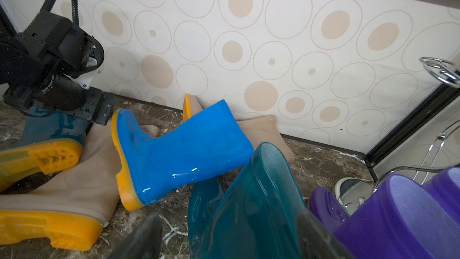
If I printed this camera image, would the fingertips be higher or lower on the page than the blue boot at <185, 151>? In the camera image, the fingertips appear lower than the blue boot at <185, 151>.
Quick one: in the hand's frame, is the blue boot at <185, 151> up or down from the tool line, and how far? Shift 0.141m down.
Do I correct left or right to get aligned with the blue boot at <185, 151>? Left, as far as I can tell.
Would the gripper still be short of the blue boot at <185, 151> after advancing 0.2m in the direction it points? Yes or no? Yes.
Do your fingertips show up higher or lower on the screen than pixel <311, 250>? The fingertips are higher in the camera image.
